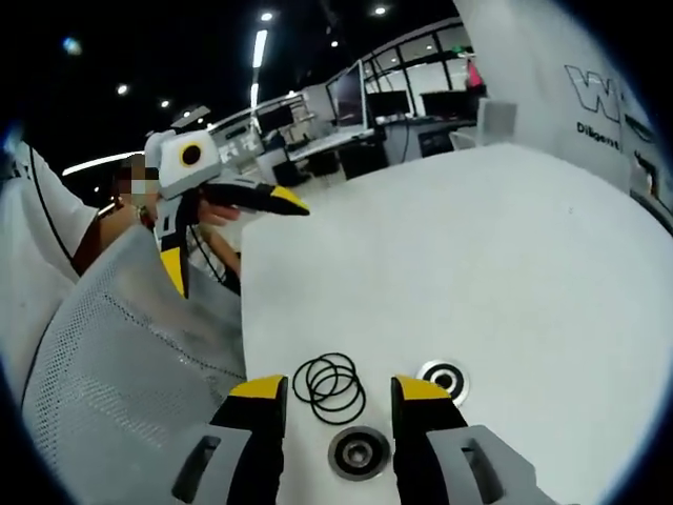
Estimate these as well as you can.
Prompt: Tell me how far into the scene point [529, 233] sits, measured from the camera. Give it in m. Answer in JSON.
Response: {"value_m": 0.237}

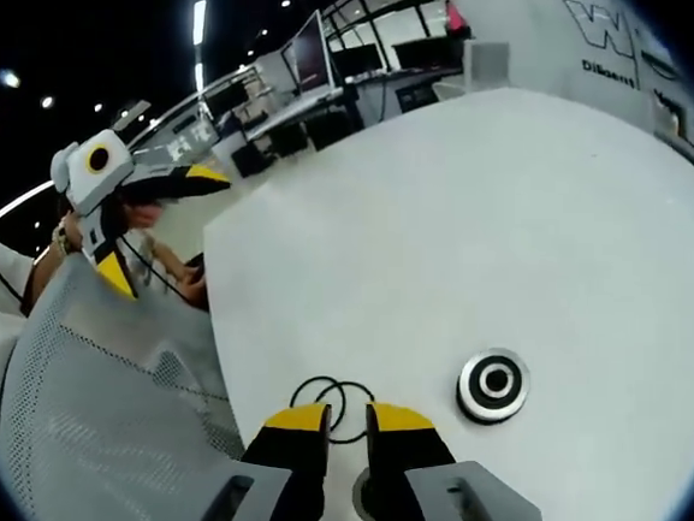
Prompt: Tell me how far into the scene point [426, 385] sits, measured from the camera. Give it in m. Answer in JSON.
Response: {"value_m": 0.137}

